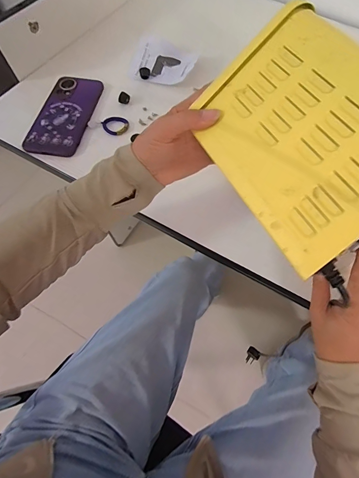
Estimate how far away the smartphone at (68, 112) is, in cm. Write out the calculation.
Edge pixels: (80, 78), (45, 155)
Real span across the view ≈ 13.4 cm
Apparent span = √((80 − 45)² + (155 − 78)²) = 85 px
Focal length ≈ 320 px
Depth = focal length × real span ÷ apparent span = 320 × 13.4 ÷ 85 = 50.4 cm
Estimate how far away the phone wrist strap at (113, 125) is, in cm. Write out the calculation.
Edge pixels: (101, 125), (129, 125)
Real span across the view ≈ 4.5 cm
Apparent span = 129 − 101 = 28 px
Depth = focal length × real span ÷ apparent span = 320 × 4.5 ÷ 28 = 51.4 cm
